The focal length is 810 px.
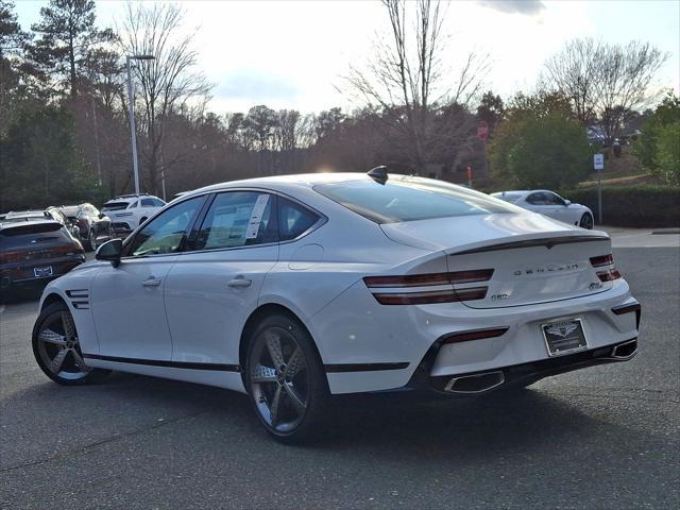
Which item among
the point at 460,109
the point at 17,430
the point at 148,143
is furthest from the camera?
the point at 148,143

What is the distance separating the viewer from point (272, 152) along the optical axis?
233 feet

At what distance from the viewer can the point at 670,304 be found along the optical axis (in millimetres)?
9453

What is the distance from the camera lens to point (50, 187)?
124 feet

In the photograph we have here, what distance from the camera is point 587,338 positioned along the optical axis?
14.5 ft

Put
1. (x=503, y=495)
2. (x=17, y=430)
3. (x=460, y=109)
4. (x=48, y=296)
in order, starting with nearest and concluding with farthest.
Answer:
(x=503, y=495) < (x=17, y=430) < (x=48, y=296) < (x=460, y=109)

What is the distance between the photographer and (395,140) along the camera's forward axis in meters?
31.1

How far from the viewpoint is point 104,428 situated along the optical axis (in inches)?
208

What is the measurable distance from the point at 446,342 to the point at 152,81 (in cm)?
3897

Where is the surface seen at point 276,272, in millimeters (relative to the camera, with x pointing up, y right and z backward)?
(-101, -363, -4660)

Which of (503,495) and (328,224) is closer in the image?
(503,495)

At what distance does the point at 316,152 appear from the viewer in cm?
6544

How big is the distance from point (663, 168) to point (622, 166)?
3044 cm

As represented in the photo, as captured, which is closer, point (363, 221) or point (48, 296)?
point (363, 221)

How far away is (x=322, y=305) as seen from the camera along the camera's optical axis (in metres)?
4.31

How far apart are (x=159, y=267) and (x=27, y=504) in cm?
203

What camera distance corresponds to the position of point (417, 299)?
402 centimetres

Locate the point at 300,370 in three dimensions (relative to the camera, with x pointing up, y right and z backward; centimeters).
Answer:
(-65, -22, -455)

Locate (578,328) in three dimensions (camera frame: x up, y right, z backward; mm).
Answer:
(-399, 1289, -4383)

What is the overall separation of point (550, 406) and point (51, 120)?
36.7m

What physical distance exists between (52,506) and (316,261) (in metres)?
1.83

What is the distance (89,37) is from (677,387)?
6162 centimetres

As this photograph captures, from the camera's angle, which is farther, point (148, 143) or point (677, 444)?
point (148, 143)
